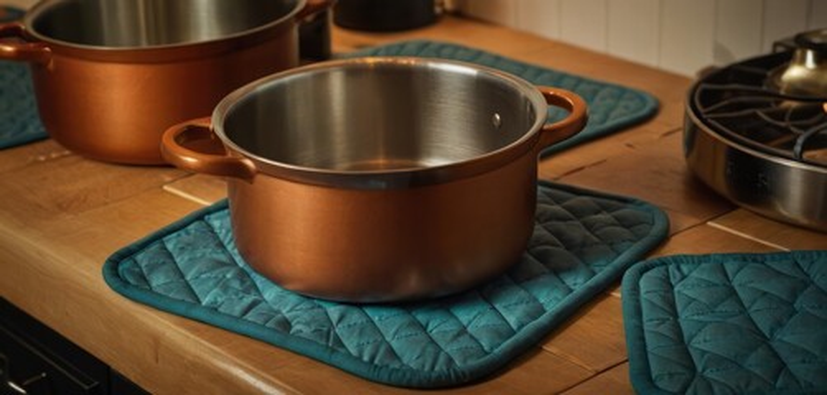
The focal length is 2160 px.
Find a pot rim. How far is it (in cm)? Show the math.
Location: (389, 175)
Edges: (214, 132), (541, 129)
Span in the image = √((541 - 214)² + (132 - 129)²) = 327 px
Physical span ≈ 23.4 cm
Depth = focal length · physical span / span in the image = 2160 · 23.4 / 327 = 154.6 cm
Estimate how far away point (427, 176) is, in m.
1.547
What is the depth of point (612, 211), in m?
1.772
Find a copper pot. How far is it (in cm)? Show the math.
Location: (379, 173)
Edges: (168, 160), (584, 124)
Span in the image = √((584 - 168)² + (160 - 124)²) = 418 px
Physical span ≈ 31.0 cm
Depth = focal length · physical span / span in the image = 2160 · 31.0 / 418 = 160.2 cm
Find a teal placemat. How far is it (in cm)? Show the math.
Location: (401, 329)
Edges: (109, 285), (663, 236)
Span in the image = √((663 - 109)² + (285 - 236)²) = 556 px
Physical span ≈ 42.0 cm
Depth = focal length · physical span / span in the image = 2160 · 42.0 / 556 = 163.2 cm
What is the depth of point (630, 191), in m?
1.834
